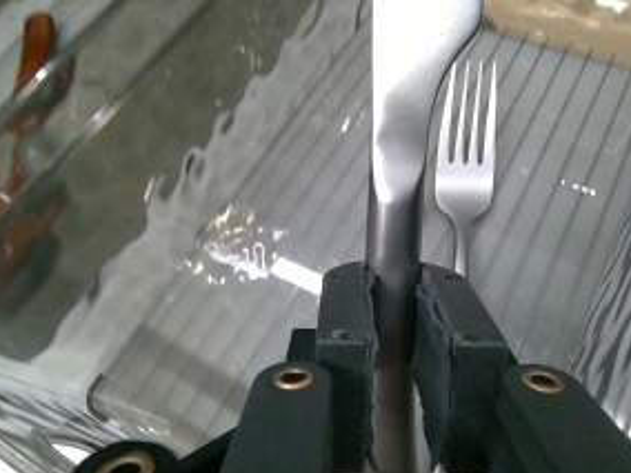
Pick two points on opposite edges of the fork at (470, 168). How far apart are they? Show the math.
Actual size ≈ 2.3 cm
Edges: (436, 167), (491, 169)
Size in the image = sqrt((491 - 436)^2 + (169 - 167)^2) = 55 px
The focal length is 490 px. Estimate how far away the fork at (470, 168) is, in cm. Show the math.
Depth = focal length * actual size / size in the image = 490 * 2.3 / 55 = 20.5 cm
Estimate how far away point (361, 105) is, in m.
0.226
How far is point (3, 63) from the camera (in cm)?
26.8
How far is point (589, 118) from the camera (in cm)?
21.0
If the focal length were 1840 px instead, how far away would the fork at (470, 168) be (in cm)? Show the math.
Depth = focal length * actual size / size in the image = 1840 * 2.3 / 55 = 76.9 cm
